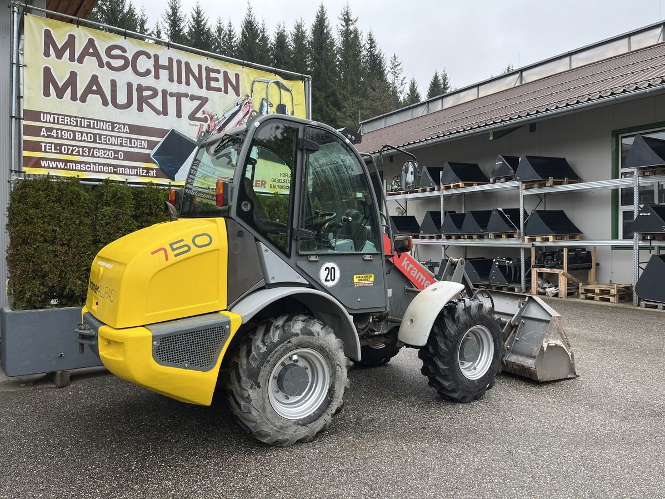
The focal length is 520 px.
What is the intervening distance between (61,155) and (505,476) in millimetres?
5654

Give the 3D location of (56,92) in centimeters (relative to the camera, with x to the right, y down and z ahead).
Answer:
(-321, -183, 601)

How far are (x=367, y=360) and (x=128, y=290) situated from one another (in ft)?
11.0

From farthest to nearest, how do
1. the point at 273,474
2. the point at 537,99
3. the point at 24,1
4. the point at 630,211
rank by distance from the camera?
the point at 537,99, the point at 630,211, the point at 24,1, the point at 273,474

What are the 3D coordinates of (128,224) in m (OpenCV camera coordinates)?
(-2.29, -0.28, 5.79)

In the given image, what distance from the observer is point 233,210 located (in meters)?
3.57

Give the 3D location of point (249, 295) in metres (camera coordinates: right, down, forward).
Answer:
(-0.58, 0.32, 3.64)

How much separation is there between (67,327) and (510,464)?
425cm

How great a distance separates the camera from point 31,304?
5209mm

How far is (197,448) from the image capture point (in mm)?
3733

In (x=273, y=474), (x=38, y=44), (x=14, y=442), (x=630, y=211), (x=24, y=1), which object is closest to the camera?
(x=273, y=474)

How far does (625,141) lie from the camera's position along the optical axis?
35.9ft

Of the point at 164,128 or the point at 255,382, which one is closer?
the point at 255,382

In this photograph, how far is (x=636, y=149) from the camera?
9263mm

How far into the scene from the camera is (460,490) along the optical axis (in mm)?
3111

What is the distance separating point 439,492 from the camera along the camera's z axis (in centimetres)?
309

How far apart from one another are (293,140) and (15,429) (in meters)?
3.23

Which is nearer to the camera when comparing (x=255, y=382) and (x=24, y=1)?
(x=255, y=382)

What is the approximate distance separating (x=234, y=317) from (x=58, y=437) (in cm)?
186

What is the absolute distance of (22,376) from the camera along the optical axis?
537cm

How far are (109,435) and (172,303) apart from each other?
1468mm

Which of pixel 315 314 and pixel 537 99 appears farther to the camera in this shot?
pixel 537 99

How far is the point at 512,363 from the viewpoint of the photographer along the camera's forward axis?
5.26m
